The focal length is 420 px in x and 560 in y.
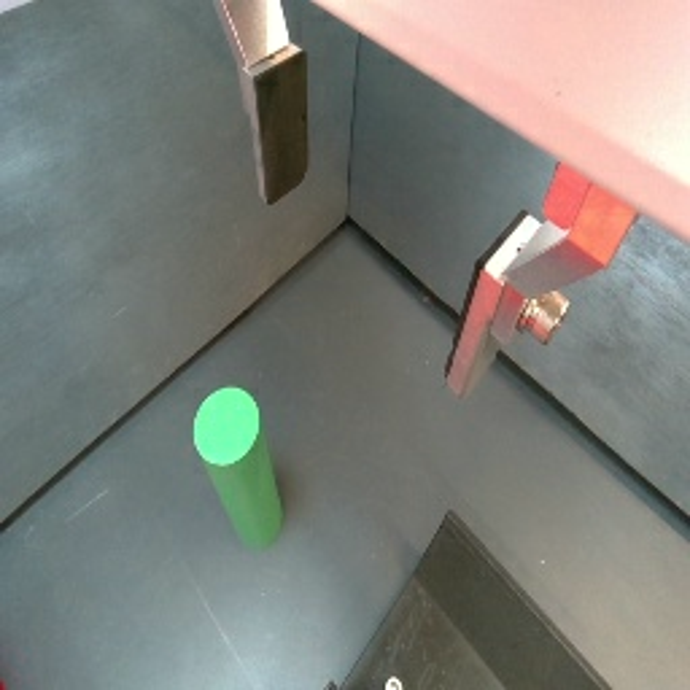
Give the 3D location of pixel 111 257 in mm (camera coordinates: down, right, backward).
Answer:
(-49, -164, -305)

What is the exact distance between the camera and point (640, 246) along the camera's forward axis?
0.948ft

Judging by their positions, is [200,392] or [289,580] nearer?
[289,580]

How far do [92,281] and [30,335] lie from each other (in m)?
0.05

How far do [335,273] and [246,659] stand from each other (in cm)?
24.1

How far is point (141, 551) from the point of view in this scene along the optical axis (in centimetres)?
27.7

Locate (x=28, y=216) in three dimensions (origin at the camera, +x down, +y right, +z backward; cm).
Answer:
(-6.6, -20.6, -27.9)

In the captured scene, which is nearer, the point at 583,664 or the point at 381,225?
the point at 583,664

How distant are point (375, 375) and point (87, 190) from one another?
0.23m

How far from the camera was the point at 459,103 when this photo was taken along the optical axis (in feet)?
1.15

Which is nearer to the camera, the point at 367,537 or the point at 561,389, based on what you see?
the point at 367,537

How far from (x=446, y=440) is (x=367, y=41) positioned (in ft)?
0.94

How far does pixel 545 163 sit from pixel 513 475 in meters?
0.18

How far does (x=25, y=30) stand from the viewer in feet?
0.90

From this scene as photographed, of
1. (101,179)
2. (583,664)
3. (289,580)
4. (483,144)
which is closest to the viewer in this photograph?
(583,664)

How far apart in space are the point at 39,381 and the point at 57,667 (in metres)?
0.14

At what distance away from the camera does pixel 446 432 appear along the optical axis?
1.035 feet

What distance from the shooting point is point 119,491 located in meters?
0.30

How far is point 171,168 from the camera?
12.68 inches

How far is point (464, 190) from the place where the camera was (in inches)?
13.75

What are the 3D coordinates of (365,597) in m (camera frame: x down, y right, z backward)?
(0.117, 0.018, -0.264)

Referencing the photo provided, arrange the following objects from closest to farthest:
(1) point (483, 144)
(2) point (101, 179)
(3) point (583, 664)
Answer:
(3) point (583, 664) → (2) point (101, 179) → (1) point (483, 144)

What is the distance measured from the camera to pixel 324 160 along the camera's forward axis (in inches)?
15.36
